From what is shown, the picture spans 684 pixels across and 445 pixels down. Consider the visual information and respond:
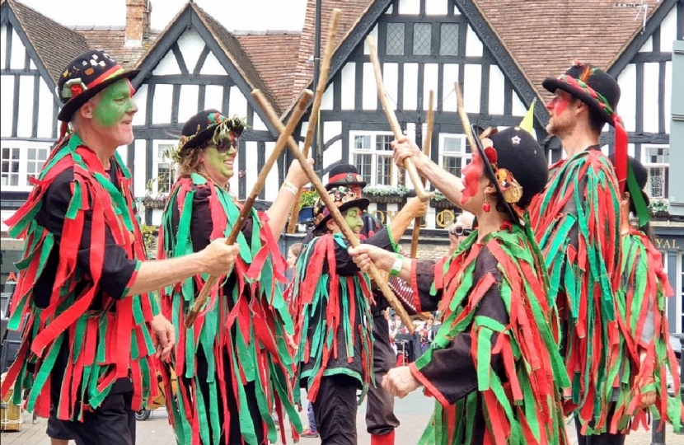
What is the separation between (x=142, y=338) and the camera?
16.0ft

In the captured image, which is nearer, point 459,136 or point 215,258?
point 215,258

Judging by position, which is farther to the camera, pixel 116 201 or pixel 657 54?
pixel 657 54

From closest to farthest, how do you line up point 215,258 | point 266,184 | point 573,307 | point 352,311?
point 215,258, point 573,307, point 352,311, point 266,184

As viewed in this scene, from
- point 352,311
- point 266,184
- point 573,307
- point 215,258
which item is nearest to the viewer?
point 215,258

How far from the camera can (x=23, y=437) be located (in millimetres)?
9828

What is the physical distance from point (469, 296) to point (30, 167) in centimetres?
2525

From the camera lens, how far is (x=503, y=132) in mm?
4637

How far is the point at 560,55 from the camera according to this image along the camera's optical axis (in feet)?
88.7

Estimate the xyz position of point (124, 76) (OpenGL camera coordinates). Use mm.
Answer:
(-975, 657, -5094)

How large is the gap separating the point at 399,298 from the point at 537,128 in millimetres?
20410

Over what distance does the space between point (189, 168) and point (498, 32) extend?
20.7 metres

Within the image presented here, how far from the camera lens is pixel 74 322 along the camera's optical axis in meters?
4.71

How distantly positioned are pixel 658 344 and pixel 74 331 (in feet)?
9.92

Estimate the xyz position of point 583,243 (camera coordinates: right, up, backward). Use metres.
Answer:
(1.19, -0.10, -5.56)

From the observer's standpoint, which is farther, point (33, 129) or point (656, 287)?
point (33, 129)

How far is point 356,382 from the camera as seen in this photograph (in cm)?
716

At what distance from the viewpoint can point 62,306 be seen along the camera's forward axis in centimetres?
470

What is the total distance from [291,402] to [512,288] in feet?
5.61

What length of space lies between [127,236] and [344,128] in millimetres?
20837

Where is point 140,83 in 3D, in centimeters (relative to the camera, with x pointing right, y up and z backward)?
(-468, 322, -2633)

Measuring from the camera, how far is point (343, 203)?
7.62 meters

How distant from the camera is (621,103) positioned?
25.8 m
